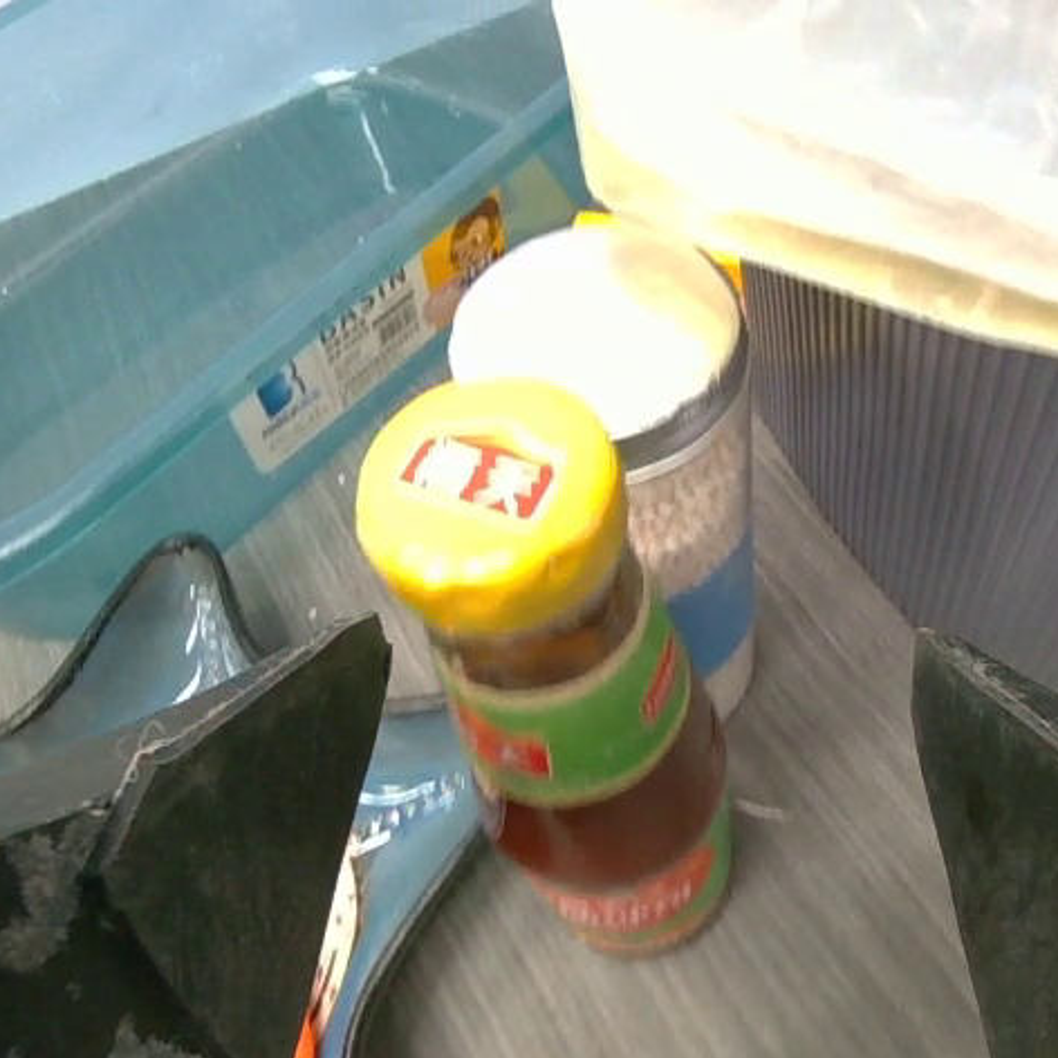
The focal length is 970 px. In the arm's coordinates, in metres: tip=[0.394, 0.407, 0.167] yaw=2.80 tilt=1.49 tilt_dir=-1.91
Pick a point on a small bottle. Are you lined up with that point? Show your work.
Small bottle: at (494, 516)
Spot straight below the gripper: (642, 650)
Offset right in the picture ≈ -0.014 m
Offset up in the picture ≈ -0.005 m (as if seen from straight overhead; perspective puts the point's pixel above the landing spot)
Picture right, in the arm's axes = (cos(yaw), sin(yaw)) = (cos(2.80), sin(2.80)) = (-0.942, 0.335)
Picture up, in the arm's axes = (-sin(yaw), cos(yaw)) = (-0.335, -0.942)
Move = offset right × picture right + offset up × picture up = -0.014 × (-0.942, 0.335) + (-0.005) × (-0.335, -0.942) = (0.015, 0.000) m
Target = tip + move = (0.394, 0.407) + (0.015, 0.000) = (0.409, 0.407) m
Distance to move = √(0.015² + 0.000²) = 0.015 m
Lined up (within 0.02 m)? 0.015 < 0.02, so yes
